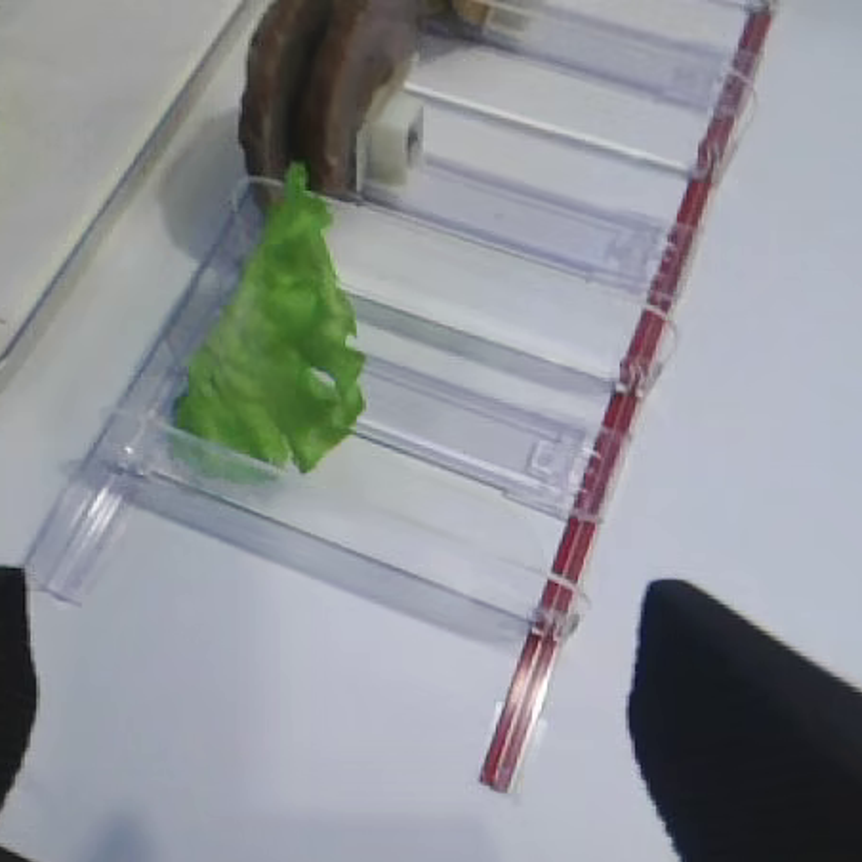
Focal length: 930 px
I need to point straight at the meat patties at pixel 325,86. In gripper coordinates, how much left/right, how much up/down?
Left by 0.006 m, then up by 0.059 m
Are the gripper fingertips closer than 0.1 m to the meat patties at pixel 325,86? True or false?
False
